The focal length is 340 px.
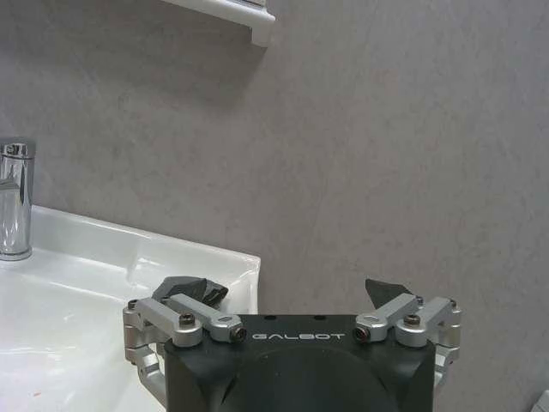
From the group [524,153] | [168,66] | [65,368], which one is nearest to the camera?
[65,368]

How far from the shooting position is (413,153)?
611 millimetres

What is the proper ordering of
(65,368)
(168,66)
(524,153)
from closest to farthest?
(65,368) < (168,66) < (524,153)

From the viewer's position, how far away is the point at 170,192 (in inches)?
23.72

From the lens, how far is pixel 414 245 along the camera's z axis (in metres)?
0.650

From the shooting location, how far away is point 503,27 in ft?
1.870

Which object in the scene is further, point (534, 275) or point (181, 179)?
point (534, 275)

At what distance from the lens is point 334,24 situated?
558 mm

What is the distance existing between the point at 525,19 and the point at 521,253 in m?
0.430

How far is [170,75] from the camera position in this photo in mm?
560

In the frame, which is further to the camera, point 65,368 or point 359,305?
point 359,305

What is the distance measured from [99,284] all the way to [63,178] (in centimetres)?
20.5

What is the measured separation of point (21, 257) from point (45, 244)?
0.049m

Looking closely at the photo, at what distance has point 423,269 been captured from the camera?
2.168 feet

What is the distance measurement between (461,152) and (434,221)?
0.137m

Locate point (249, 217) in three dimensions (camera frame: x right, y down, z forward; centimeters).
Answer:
(-3.7, 1.7, 62.3)

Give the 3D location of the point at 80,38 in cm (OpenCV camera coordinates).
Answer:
(-30.6, -27.6, 53.8)

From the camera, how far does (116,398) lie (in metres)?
0.417

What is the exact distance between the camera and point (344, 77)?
577 millimetres

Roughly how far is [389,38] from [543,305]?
2.050ft

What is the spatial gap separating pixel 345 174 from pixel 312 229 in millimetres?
119

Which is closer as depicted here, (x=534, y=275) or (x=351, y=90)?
(x=351, y=90)

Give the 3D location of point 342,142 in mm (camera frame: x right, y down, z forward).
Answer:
(132, -119, 601)
